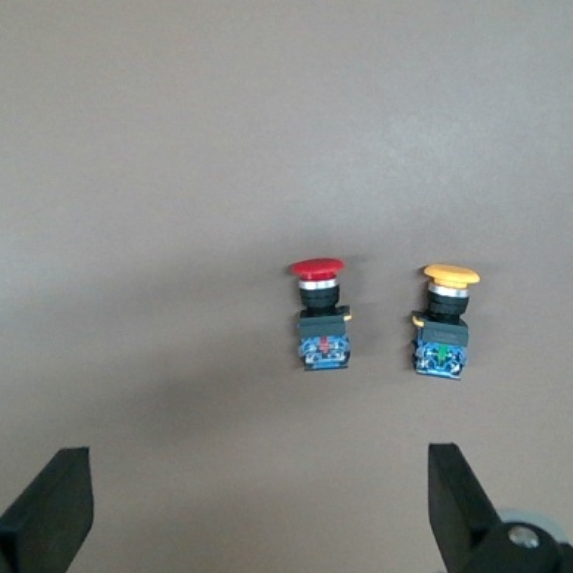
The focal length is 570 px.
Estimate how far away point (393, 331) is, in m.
0.434
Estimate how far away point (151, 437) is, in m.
0.450
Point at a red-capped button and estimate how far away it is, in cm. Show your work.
Location: (321, 268)
Endpoints: (294, 271), (343, 267)
Size in the image = √((343 - 294)² + (271 - 267)²) = 49 px
Physical size ≈ 3.5 cm
Distance = focal length × physical size / size in the image = 570 × 3.5 / 49 = 40.7 cm
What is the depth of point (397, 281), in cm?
43.2
